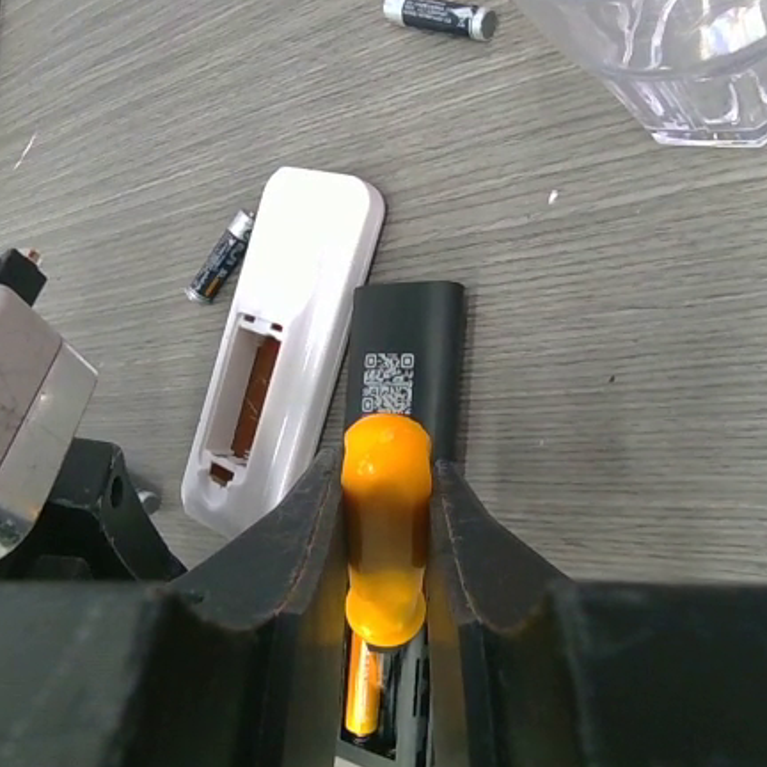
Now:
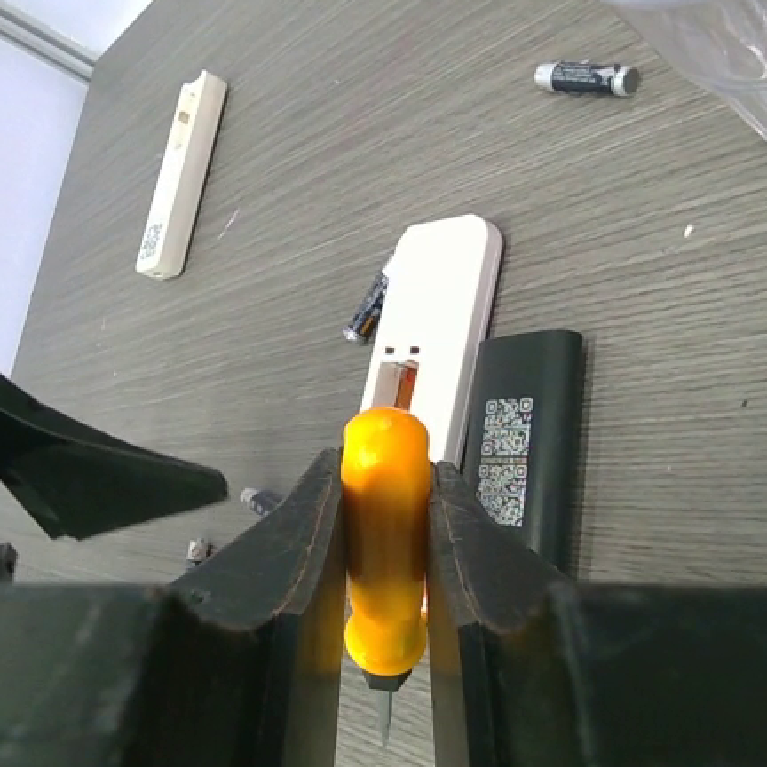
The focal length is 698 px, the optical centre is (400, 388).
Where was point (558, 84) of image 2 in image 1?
[409, 19]
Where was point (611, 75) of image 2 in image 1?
[468, 16]
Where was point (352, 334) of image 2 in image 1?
[194, 294]
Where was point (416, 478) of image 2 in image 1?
moved
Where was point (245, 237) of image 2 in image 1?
[50, 168]
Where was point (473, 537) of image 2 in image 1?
on the gripper
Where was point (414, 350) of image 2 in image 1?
[276, 327]
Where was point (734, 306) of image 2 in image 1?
[599, 279]
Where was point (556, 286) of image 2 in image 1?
[418, 249]
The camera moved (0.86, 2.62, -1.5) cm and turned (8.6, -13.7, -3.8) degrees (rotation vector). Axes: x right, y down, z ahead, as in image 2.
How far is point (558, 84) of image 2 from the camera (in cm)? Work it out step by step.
Match in image 1: (409, 19)
Lens distortion: small
Corrected for the turn = (409, 19) rotated by (-8.6, 13.7, 3.8) degrees = (594, 141)
Shift in y = 141 - 84 = 57 px
Pixels from centre = 141 - 388 = -247 px
Depth = (focal length · move down - pixels from centre · move ahead) / shift = (698 · 2.62 - (-247) · (-1.5)) / 57 = (1828.76 - 370.5) / 57 = 1458.26 / 57 = 25.6 cm
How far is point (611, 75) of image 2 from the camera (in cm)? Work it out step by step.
Match in image 1: (468, 16)
Lens distortion: small
Corrected for the turn = (468, 16) rotated by (-8.6, 13.7, 3.8) degrees = (655, 136)
Shift in y = 136 - 75 = 61 px
Pixels from centre = 136 - 388 = -252 px
Depth = (focal length · move down - pixels from centre · move ahead) / shift = (698 · 2.62 - (-252) · (-1.5)) / 61 = (1828.76 - 378) / 61 = 1450.76 / 61 = 23.8 cm
